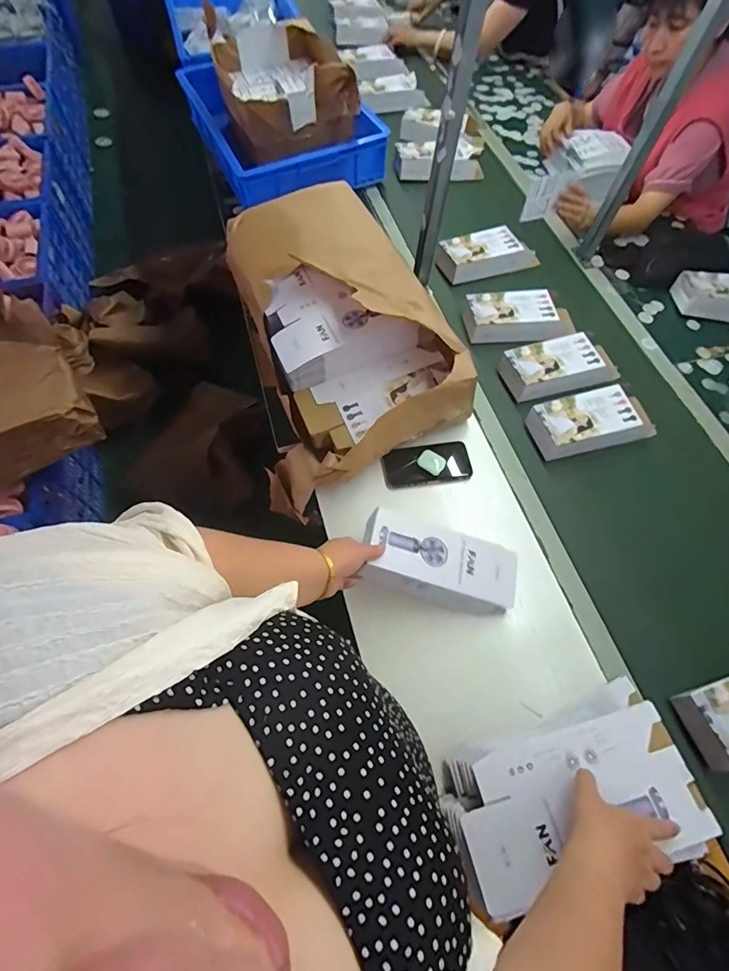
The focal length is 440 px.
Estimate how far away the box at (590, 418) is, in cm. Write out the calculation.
Edges: (529, 435), (642, 408)
Physical size ≈ 22.7 cm
Apparent size = √((642 − 529)² + (435 − 408)²) = 116 px
Distance = focal length × physical size ÷ apparent size = 440 × 22.7 ÷ 116 = 86.1 cm
